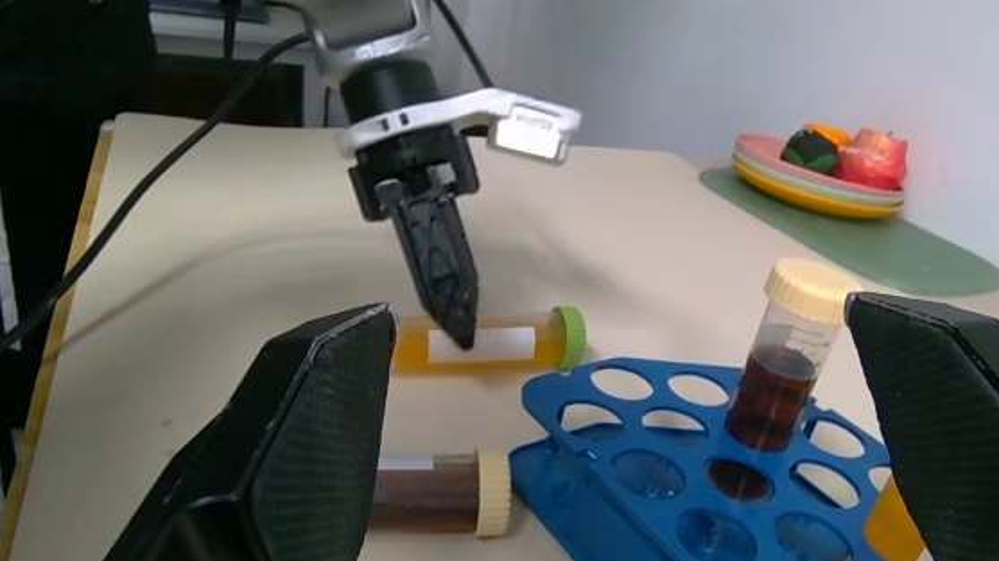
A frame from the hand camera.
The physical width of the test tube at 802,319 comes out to 2.5 centimeters.
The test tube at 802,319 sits 25.3 centimeters from the camera.
